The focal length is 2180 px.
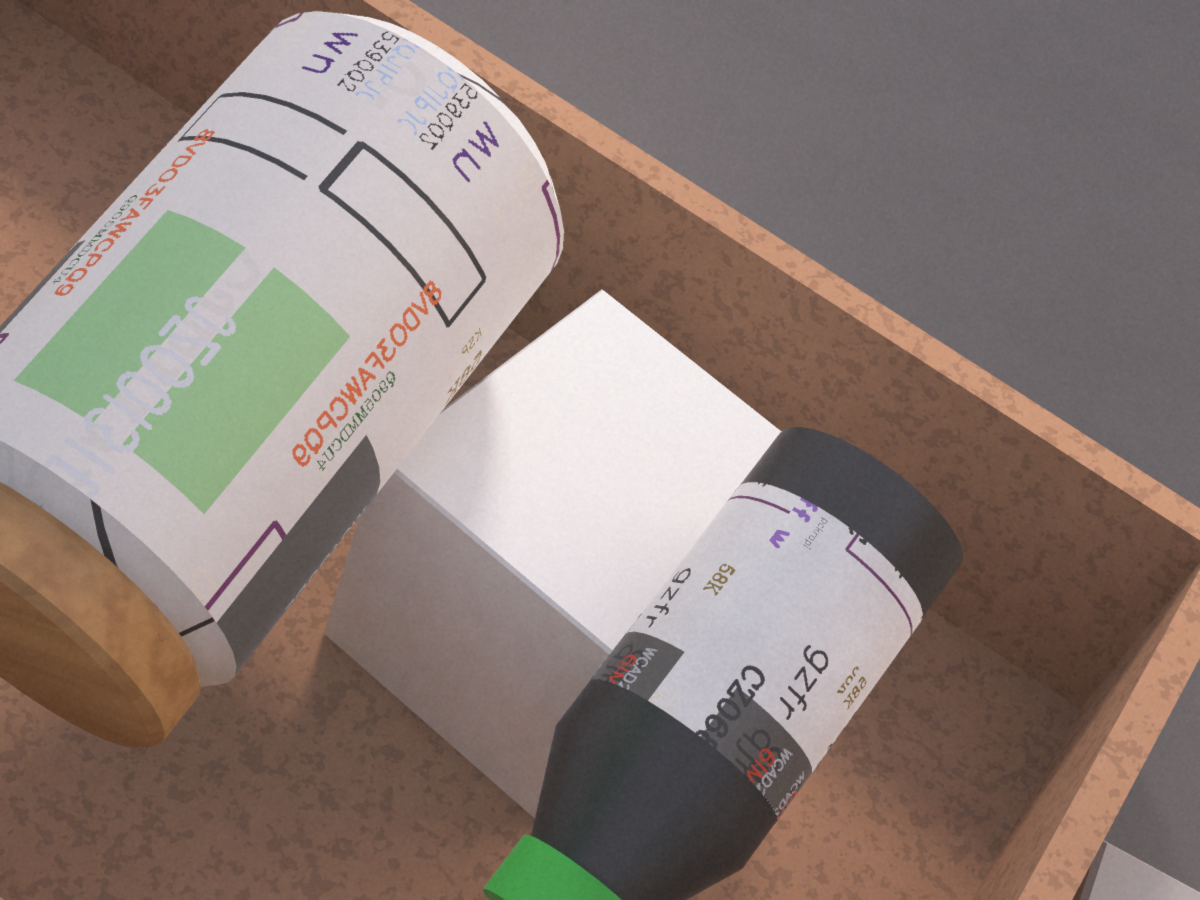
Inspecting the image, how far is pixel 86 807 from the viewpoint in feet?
1.549

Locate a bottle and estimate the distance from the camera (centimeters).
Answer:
(734,679), 41.4 centimeters

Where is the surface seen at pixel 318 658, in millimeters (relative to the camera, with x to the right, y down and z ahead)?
(-66, 49, 511)

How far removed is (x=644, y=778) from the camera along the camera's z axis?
40.8 cm

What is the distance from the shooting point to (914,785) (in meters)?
0.534

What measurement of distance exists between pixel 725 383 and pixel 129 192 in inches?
7.29

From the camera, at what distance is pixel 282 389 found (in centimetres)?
40.4

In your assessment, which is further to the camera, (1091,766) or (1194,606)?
(1194,606)

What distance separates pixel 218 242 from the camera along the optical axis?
1.341ft

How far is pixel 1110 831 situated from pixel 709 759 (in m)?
0.177

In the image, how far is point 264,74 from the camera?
0.435m

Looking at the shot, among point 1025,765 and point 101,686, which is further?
point 1025,765

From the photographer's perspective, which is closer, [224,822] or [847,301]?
[224,822]

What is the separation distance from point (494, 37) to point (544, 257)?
0.235 metres

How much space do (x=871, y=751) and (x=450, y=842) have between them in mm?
112

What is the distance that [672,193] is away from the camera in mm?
535

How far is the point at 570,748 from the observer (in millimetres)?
419

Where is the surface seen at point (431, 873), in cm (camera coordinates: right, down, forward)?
(-3.7, 9.4, 48.4)
